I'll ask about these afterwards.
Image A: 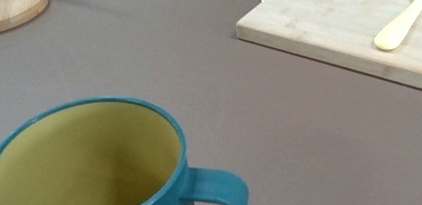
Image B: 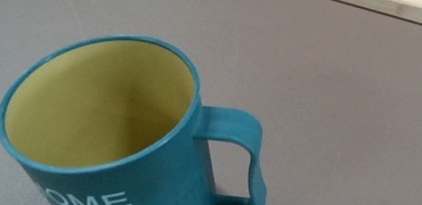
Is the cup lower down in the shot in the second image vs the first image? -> no
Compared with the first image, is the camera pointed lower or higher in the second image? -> lower
